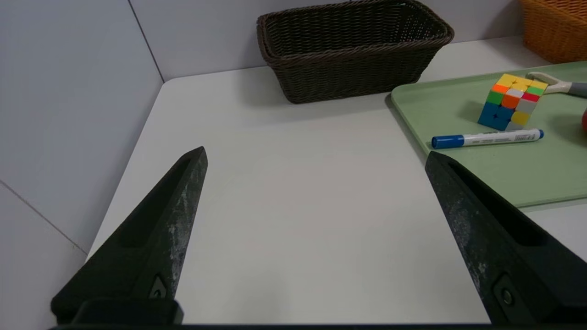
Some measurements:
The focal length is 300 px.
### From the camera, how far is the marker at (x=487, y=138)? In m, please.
About 0.389 metres from the camera.

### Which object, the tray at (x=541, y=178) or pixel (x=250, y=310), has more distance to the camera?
The tray at (x=541, y=178) is further.

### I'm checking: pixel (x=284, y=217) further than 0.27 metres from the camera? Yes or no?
Yes

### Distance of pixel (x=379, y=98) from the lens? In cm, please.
Estimated at 50.8 centimetres.

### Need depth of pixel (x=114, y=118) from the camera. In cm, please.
45.4 centimetres.

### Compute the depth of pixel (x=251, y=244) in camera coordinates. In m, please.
About 0.330 metres.

